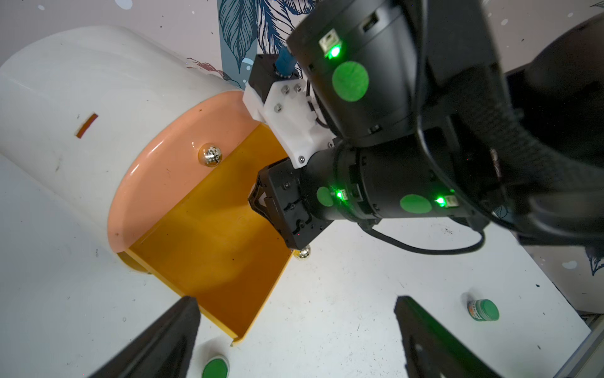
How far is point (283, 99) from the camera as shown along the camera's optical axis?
17.9 centimetres

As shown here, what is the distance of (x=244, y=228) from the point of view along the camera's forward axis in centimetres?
30.3

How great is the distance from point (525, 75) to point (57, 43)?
349 millimetres

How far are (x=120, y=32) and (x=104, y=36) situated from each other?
18 millimetres

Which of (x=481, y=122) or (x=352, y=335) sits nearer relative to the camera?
(x=481, y=122)

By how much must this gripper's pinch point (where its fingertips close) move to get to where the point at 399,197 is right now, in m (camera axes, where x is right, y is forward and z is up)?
(0.055, 0.020, 0.044)

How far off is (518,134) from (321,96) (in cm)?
7.5

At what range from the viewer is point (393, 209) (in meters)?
0.12

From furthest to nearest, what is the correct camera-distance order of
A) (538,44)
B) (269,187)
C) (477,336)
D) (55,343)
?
(538,44) > (477,336) > (55,343) > (269,187)

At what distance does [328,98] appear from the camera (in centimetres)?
9.9

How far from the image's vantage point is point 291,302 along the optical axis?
35.7 centimetres

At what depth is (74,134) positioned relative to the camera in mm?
168

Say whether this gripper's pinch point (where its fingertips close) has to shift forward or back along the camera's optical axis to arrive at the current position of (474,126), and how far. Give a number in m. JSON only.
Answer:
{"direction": "back", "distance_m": 0.017}

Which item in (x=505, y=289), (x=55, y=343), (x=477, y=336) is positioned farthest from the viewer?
(x=505, y=289)

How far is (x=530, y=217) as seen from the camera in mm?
75

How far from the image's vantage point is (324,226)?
0.604 feet

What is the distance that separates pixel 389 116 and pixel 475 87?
29 mm

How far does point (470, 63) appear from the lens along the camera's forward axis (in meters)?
0.07

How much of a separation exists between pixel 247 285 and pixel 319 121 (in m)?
0.20

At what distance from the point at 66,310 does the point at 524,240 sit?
48.1 centimetres

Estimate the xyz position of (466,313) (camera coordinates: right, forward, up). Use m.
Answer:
(0.328, 0.413, -0.236)

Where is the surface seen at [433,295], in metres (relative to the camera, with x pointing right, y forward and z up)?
(0.268, 0.418, -0.205)

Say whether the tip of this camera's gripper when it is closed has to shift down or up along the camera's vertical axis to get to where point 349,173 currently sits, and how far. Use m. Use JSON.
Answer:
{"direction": "up", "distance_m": 0.057}

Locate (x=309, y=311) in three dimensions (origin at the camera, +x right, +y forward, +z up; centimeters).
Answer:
(1.9, 35.6, -19.9)

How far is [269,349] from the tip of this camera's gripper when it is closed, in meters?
0.29

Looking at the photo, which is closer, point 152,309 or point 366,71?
point 366,71
